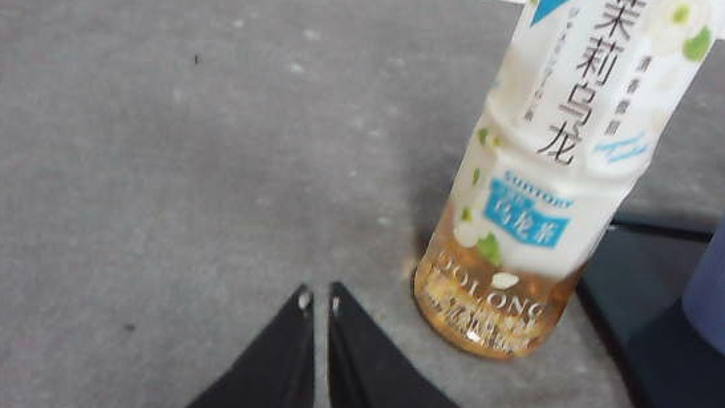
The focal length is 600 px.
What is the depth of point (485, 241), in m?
0.245
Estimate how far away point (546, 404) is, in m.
0.258
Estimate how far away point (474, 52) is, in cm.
57.8
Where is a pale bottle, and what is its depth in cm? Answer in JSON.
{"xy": [551, 132], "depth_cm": 21.0}
